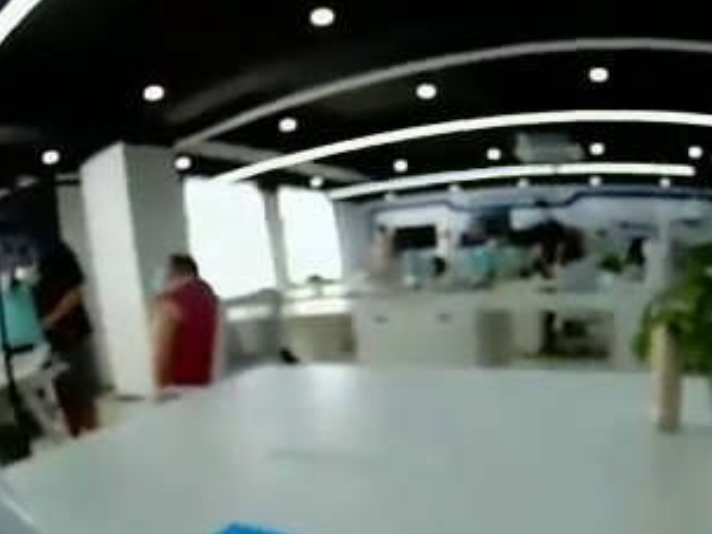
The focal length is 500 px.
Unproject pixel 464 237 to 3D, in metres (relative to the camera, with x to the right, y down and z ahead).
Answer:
(1.175, -0.354, 5.333)

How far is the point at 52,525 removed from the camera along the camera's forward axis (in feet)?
1.530

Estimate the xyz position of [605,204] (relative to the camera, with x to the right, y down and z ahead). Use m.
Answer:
(2.720, -0.840, 4.984)

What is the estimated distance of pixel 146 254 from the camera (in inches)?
157.16

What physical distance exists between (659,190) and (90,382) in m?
5.616

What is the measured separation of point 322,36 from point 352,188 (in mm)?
2499

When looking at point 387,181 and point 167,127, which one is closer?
point 167,127

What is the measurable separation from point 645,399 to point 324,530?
26.94 inches

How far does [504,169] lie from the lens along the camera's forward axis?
17.395 ft

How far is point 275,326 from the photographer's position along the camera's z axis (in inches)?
85.20

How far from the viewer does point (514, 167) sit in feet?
17.283

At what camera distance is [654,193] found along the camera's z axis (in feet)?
15.712

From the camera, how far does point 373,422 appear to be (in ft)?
2.627

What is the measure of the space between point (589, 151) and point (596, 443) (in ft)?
17.085

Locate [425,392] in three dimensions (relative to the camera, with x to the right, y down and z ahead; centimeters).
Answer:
(14.2, 24.7, 97.3)

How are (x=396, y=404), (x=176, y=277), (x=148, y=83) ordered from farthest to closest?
(x=148, y=83) → (x=176, y=277) → (x=396, y=404)

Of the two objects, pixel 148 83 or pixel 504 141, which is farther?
pixel 504 141

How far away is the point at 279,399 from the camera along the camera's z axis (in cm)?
100.5

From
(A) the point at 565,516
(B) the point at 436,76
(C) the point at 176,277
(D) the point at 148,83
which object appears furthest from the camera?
(B) the point at 436,76

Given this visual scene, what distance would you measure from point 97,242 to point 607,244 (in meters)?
5.106

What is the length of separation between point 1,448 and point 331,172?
4301mm

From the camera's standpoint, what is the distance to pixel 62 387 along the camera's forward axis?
228.1 cm

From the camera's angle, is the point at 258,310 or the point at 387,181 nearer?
the point at 258,310
